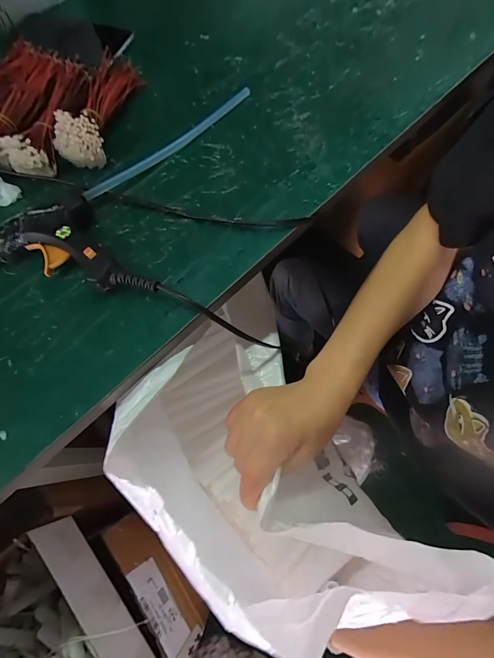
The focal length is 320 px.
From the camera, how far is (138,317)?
0.833ft

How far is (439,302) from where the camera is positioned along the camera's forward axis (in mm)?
330

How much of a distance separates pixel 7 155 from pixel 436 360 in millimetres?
474

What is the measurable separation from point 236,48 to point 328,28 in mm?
111

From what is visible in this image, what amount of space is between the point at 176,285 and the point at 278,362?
135 mm

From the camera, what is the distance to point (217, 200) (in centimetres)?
29.1

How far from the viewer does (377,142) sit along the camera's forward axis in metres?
0.306

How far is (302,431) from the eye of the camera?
0.245m

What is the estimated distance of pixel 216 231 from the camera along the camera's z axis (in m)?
0.278

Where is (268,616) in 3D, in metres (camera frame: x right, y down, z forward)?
(0.014, 0.189, 0.207)

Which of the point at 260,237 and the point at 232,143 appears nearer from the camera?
the point at 260,237

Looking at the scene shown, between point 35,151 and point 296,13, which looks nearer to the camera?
point 35,151

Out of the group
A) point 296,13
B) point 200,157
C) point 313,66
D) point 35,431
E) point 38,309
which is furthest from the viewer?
point 296,13

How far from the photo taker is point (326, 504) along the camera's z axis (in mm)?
324

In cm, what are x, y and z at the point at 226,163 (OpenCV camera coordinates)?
(-2.0, -16.0, 30.7)

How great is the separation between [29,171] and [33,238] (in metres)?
0.083

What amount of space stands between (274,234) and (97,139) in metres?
0.186

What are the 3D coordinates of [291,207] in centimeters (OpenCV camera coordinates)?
(4.0, -10.8, 28.1)

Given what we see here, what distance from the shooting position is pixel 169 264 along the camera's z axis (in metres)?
0.270

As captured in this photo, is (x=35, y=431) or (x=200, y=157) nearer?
(x=35, y=431)

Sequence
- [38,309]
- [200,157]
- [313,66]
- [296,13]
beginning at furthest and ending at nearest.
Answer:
[296,13] > [313,66] > [200,157] > [38,309]

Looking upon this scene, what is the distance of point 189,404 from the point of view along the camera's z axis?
1.439 feet

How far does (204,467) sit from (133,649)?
33.6cm
